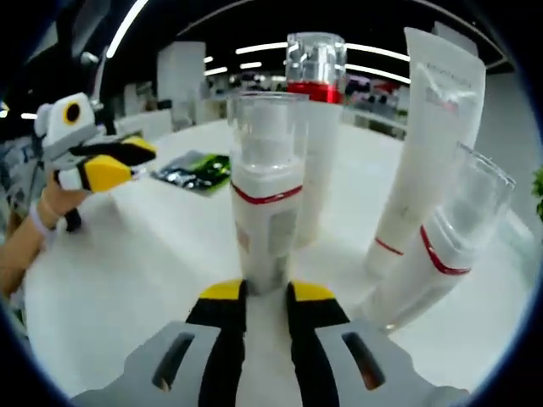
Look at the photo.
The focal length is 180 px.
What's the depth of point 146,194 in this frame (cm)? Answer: 22 centimeters
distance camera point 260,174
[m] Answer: 0.06 meters
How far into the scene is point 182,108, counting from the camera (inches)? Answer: 118 inches
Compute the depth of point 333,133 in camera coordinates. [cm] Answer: 10 centimeters
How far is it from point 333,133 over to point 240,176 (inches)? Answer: 3 inches
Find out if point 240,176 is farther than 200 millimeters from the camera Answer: No
